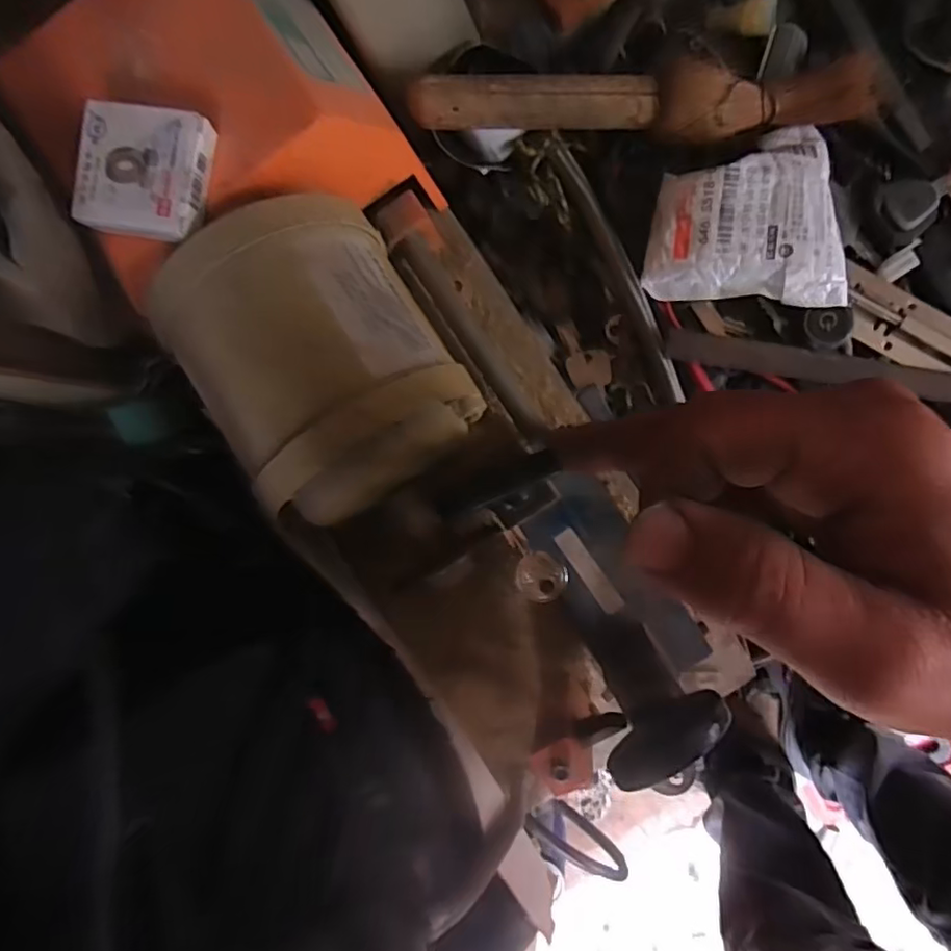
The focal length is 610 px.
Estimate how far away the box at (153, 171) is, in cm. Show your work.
Edge pixels: (76, 161), (210, 180)
Real size ~ 5.3 cm
Apparent size = sqrt((210 - 76)**2 + (180 - 161)**2) = 135 px
Depth = focal length * real size / apparent size = 610 * 5.3 / 135 = 23.9 cm
